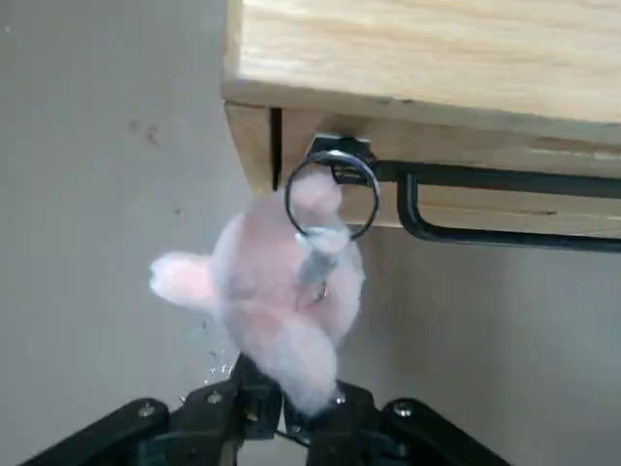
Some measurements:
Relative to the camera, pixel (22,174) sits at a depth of 40.2 centimeters.
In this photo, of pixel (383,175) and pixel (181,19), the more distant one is pixel (181,19).
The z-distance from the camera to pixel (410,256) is 43.6 centimeters.
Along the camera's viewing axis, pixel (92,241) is 40.4 centimeters out.
